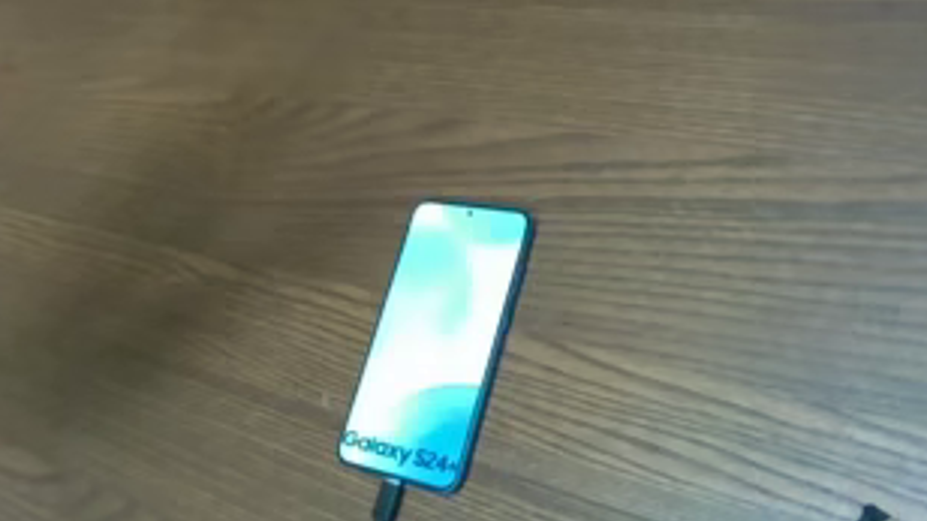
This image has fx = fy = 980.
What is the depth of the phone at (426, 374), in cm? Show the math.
True size ≈ 15.8 cm
Endpoints: (397, 477), (476, 205)
Apparent size = sqrt((476 - 397)^2 + (477 - 205)^2) = 283 px
Distance from the camera = focal length * true size / apparent size = 980 * 15.8 / 283 = 54.7 cm
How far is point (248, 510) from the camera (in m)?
0.557
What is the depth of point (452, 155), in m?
0.589
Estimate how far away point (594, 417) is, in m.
0.486
